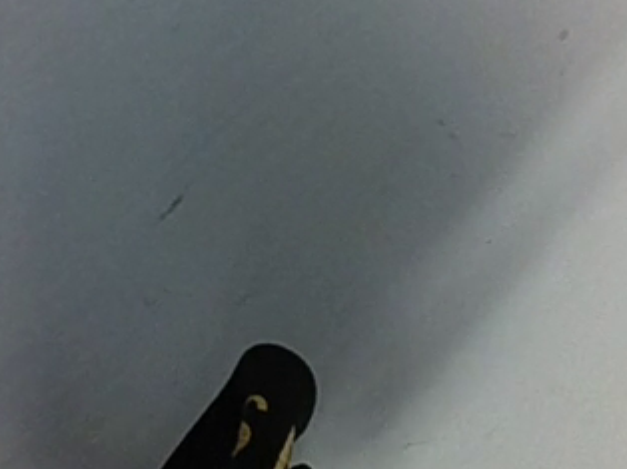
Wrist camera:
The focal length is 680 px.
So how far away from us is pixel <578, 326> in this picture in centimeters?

15.1 centimeters

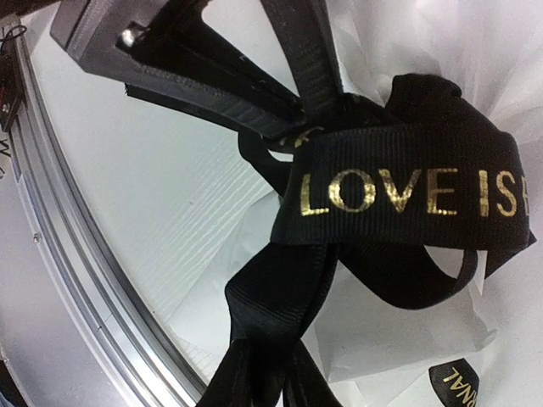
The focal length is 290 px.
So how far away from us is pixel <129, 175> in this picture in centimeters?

20.6 centimeters

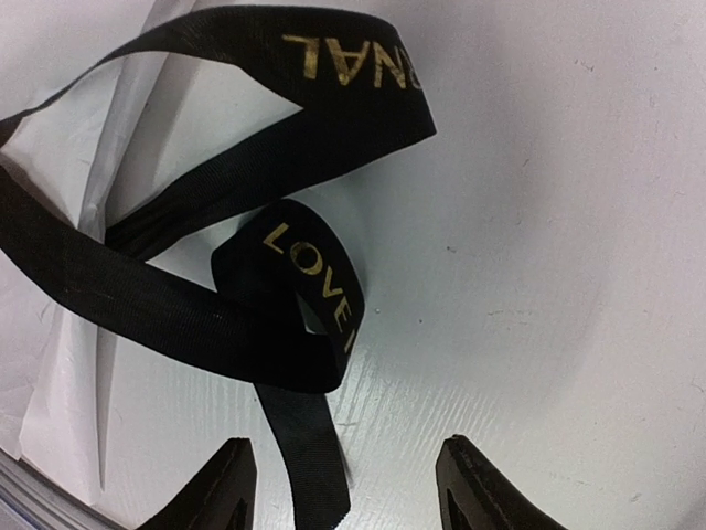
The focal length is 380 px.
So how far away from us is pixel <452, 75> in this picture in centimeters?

10.4 centimeters

